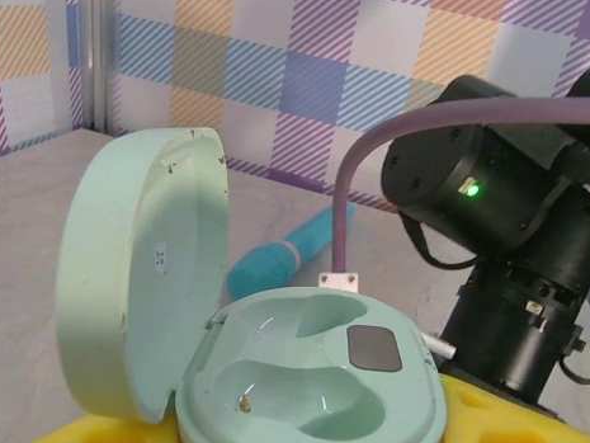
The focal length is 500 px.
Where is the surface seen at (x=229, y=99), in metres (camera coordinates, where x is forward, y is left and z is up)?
(0.751, 0.099, 0.183)

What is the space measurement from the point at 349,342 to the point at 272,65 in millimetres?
673

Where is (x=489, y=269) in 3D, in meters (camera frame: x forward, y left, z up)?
(0.251, -0.099, -0.025)

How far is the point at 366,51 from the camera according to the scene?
664 millimetres

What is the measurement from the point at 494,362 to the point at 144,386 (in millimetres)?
210

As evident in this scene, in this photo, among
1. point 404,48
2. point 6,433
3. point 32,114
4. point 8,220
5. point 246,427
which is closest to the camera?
point 246,427

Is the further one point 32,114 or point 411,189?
point 32,114

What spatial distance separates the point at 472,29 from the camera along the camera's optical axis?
615 millimetres

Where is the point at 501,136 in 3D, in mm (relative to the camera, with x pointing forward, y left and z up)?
(210, -88, 36)

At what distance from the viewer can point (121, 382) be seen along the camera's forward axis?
0.206 feet

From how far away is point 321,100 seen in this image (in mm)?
709

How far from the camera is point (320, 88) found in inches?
27.67

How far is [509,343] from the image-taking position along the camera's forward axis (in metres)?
0.237

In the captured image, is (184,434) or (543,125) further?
(543,125)

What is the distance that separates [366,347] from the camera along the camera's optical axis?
0.275 feet

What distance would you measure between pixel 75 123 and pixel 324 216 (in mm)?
470

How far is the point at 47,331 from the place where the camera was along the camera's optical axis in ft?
1.208

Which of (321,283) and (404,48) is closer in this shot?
(321,283)

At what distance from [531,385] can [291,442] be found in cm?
21.1

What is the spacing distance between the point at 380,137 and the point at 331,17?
0.531 meters

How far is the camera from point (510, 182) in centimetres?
21.3

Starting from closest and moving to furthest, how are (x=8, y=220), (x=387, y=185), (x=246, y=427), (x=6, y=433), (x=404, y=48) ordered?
(x=246, y=427) < (x=387, y=185) < (x=6, y=433) < (x=8, y=220) < (x=404, y=48)

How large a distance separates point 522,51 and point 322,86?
26.1 cm
